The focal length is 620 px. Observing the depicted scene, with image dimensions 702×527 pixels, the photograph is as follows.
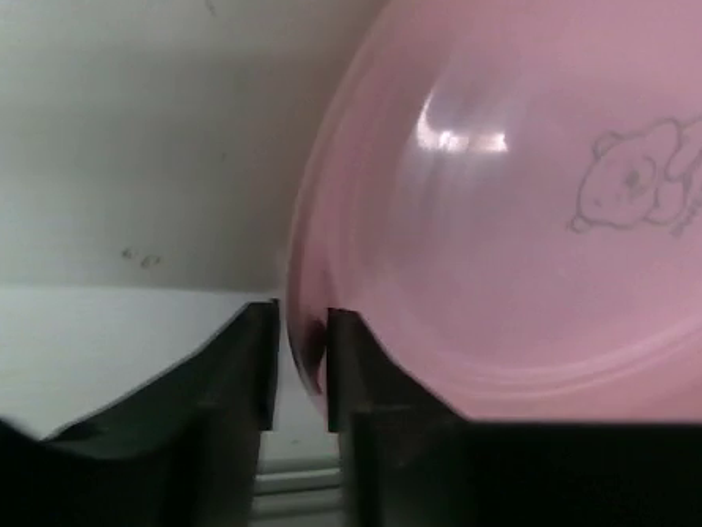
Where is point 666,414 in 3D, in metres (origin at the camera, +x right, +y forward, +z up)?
(0.104, 0.210, -0.050)

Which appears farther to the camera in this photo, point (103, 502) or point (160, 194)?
point (160, 194)

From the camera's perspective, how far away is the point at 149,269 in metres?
0.143

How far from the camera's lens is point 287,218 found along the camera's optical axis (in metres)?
0.145

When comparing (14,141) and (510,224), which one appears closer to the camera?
(14,141)

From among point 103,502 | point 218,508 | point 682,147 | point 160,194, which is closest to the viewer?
point 103,502

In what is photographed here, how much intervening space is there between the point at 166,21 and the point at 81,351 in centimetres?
8.6

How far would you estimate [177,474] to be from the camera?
0.187 ft

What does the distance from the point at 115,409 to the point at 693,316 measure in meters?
0.179

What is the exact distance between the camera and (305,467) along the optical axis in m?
0.213

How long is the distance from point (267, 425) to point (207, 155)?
58 mm

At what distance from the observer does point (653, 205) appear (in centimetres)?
16.7

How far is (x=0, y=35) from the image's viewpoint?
103mm

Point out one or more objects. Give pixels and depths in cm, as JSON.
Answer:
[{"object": "pink plate", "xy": [560, 198], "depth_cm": 15.7}]

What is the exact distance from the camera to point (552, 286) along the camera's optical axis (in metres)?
0.174

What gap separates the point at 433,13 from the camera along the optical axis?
0.120 metres

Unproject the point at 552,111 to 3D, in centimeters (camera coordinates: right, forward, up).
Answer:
(4.5, 14.1, 3.4)

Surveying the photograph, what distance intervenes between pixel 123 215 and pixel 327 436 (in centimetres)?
10.8
